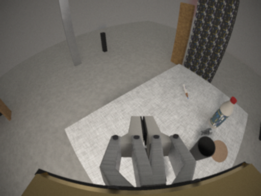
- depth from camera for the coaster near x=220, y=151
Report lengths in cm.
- Close to 35.5 centimetres.
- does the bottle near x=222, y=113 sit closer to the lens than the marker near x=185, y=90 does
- yes
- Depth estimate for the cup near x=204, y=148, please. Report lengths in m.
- I'd estimate 0.340 metres.
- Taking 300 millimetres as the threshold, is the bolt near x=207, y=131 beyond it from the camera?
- yes
